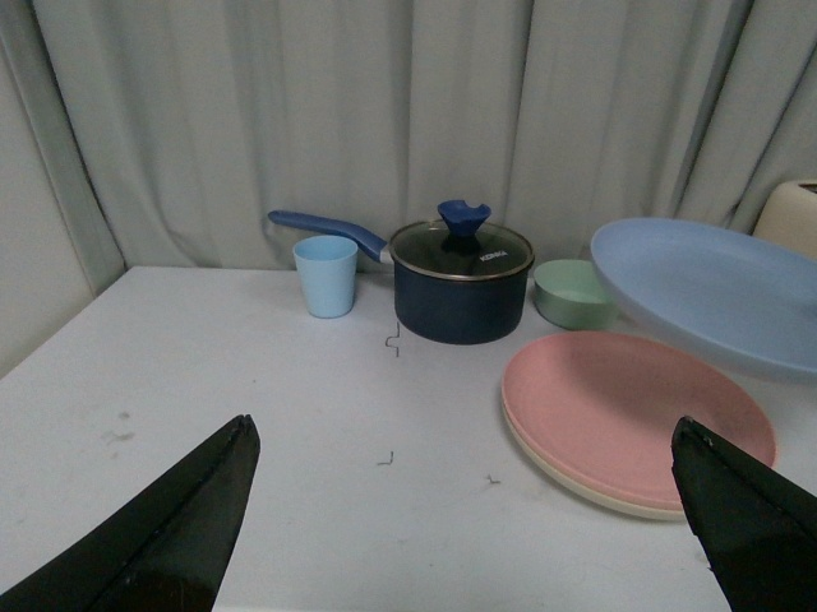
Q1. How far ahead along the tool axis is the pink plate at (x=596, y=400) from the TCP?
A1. The pink plate at (x=596, y=400): 30.3 centimetres.

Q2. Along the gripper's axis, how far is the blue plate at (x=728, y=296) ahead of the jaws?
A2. 31.7 centimetres forward.

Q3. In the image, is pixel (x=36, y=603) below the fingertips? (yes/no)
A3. Yes.

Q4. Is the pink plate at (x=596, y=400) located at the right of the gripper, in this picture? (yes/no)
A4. Yes

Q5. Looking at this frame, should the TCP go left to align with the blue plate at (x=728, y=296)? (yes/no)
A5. No

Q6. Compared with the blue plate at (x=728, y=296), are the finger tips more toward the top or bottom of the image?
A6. The finger tips are closer to the bottom edge than the blue plate at (x=728, y=296).

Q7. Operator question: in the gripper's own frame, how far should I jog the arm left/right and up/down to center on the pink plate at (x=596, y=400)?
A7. Move 17.3 centimetres right and 24.8 centimetres down.

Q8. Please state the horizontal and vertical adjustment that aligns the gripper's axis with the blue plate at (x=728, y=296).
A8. The gripper should go 27.5 centimetres right and 14.1 centimetres down.

